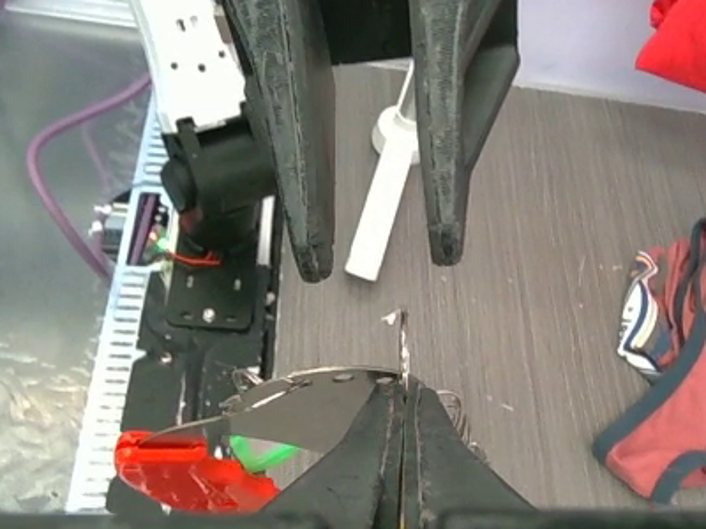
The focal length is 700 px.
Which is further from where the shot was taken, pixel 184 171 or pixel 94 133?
pixel 94 133

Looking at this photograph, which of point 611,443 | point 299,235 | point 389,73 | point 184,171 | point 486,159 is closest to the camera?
point 299,235

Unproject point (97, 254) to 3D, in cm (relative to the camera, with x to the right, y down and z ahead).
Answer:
(-21.6, -0.7, 61.2)

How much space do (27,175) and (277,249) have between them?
23.0 cm

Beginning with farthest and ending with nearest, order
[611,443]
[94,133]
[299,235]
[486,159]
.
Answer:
[486,159] → [94,133] → [611,443] → [299,235]

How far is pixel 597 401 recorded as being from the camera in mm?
596

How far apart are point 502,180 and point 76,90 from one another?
0.43 metres

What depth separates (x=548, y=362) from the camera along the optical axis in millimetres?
611

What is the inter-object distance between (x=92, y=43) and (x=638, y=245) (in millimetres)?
599

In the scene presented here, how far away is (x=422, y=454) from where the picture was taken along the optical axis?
99 millimetres

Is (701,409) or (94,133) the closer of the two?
(701,409)

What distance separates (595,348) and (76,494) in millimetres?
450

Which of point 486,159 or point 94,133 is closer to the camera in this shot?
point 94,133

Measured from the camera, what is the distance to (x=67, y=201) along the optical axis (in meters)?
0.64

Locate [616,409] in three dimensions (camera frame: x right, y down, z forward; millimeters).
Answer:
(235, 129, 592)

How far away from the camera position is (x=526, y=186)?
2.374 ft

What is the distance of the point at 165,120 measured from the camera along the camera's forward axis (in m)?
0.51

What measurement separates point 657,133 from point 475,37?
73.4 centimetres

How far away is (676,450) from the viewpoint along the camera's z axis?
0.55 metres

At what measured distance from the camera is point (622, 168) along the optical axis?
75.7cm

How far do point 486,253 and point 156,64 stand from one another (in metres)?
0.34

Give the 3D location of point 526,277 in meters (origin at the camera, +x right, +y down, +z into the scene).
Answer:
(0.168, 0.013, 0.659)

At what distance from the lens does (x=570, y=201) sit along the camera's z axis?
0.72 meters
